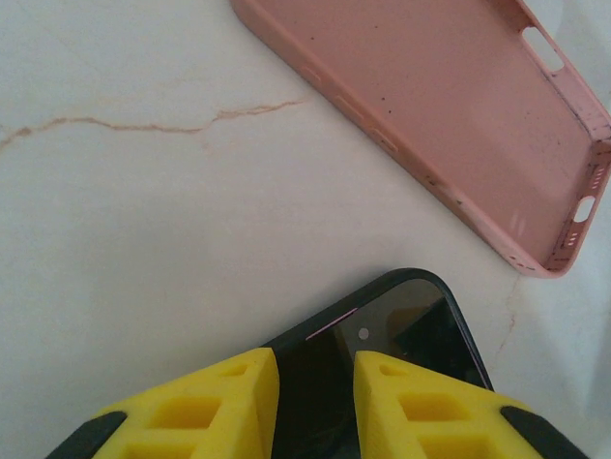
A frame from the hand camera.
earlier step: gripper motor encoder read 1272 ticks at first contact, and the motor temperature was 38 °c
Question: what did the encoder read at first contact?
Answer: 1272 ticks

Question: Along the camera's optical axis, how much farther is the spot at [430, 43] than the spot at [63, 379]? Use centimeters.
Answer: 4.1 centimeters.

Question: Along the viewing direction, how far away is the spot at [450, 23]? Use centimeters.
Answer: 13.0 centimeters.

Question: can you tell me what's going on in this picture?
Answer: a yellow two-fingered gripper is positioned over a black phone on a pale marble-like surface, with an empty pink phone case lying nearby.

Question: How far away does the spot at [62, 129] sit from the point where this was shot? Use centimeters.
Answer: 8.8 centimeters.

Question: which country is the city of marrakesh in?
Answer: marrakesh is in morocco.

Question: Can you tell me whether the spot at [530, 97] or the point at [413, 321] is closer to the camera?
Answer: The point at [413, 321].

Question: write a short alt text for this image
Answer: yellow gripper fingers over a dark phone beside a pink phone case on a light veined surface.

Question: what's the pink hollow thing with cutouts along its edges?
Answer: a phone case

